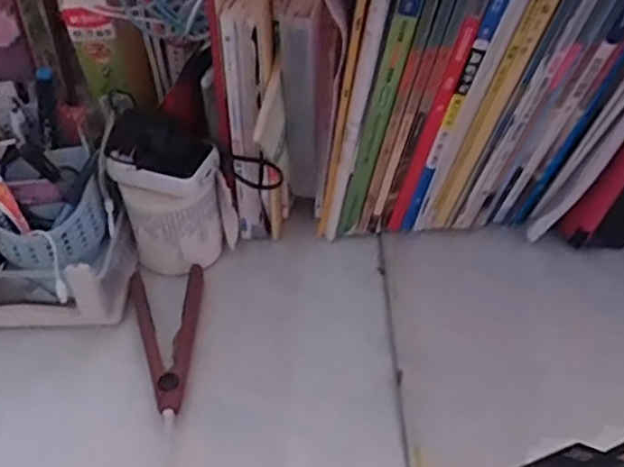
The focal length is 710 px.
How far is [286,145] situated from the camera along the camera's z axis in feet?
2.329

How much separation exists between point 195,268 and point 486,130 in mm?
316

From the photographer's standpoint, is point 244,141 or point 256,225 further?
point 256,225

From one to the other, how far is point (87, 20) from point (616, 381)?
59.5 centimetres

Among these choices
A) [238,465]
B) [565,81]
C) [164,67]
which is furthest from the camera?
[164,67]

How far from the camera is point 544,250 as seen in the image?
2.420 ft

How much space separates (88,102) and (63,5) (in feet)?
0.389

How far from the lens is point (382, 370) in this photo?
642 mm

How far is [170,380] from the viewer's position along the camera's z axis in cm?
61.5

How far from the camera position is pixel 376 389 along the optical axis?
62.5 centimetres

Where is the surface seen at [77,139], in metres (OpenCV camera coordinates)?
(-0.228, -0.092, 0.675)

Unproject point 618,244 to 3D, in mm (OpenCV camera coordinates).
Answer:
(315, 12, 742)

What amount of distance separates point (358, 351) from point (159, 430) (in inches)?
7.60

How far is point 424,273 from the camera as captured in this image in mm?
722

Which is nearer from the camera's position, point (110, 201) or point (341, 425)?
point (341, 425)

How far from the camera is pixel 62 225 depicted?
2.156 ft

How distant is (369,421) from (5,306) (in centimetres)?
37.0

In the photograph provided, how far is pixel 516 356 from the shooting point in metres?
0.677

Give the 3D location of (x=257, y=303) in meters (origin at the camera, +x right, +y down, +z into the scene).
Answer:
(-0.052, 0.067, 0.677)

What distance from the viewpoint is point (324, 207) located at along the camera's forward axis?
2.508ft

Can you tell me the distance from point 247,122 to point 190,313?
0.620ft

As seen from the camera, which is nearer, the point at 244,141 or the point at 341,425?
the point at 341,425

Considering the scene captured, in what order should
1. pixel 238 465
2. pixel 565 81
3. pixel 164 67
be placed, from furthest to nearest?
pixel 164 67 > pixel 565 81 > pixel 238 465
